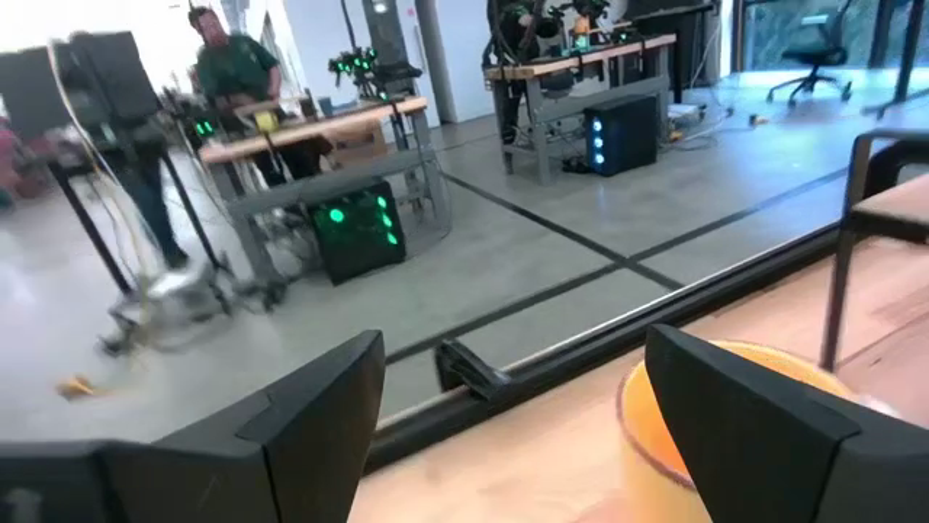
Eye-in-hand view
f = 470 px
- How far across, left or right, is the orange mug near (646, 417) from the jaws (centimeters)? No need to be exact.
- right 7 cm
- Along the tool's pointing axis, how far past the tip is the orange mug near (646, 417) (centimeters)? No need to be exact.
- about 7 cm
